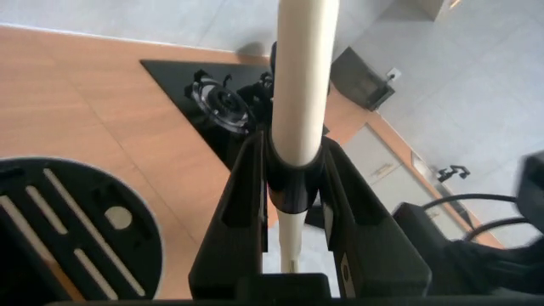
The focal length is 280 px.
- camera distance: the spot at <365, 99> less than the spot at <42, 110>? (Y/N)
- N
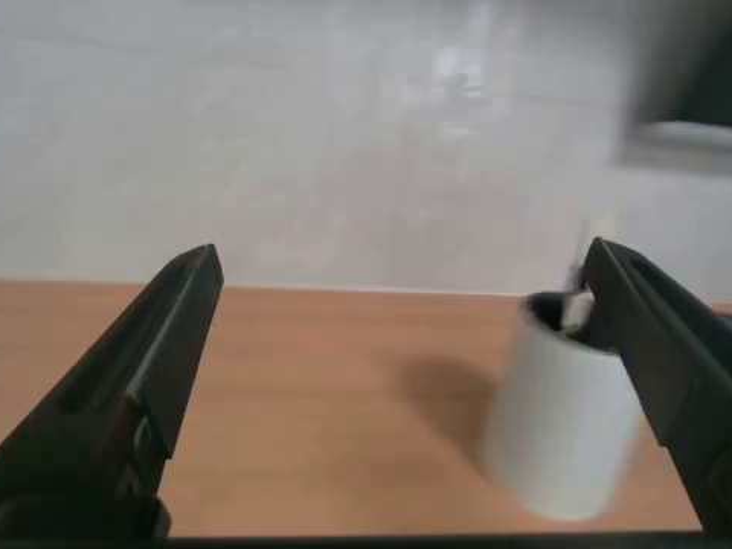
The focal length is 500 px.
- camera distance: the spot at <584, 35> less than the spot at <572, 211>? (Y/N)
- Y
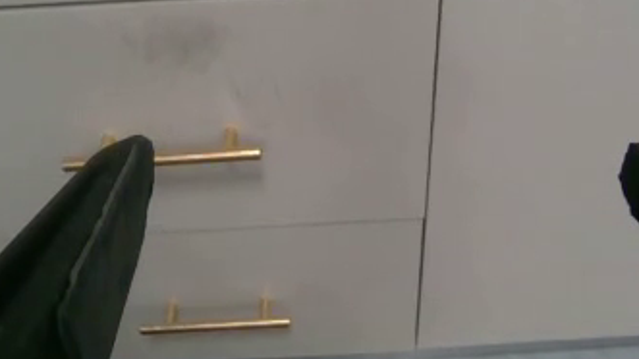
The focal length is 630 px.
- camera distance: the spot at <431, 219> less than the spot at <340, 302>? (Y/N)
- Y
